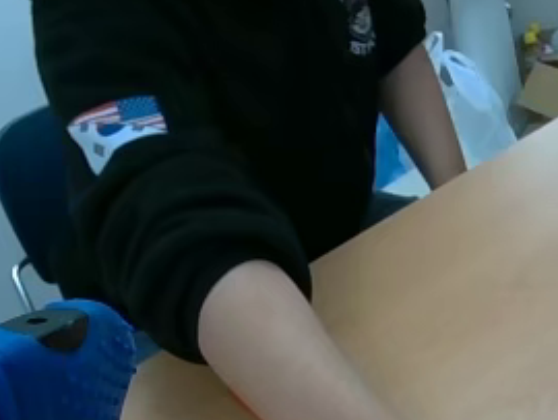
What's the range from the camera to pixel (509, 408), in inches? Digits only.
20.2
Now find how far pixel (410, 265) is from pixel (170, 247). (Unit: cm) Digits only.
24.5
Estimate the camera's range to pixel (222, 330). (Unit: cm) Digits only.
52.2
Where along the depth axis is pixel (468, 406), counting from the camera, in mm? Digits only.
527
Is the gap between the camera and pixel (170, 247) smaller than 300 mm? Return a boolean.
false
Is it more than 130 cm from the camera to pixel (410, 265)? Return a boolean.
false
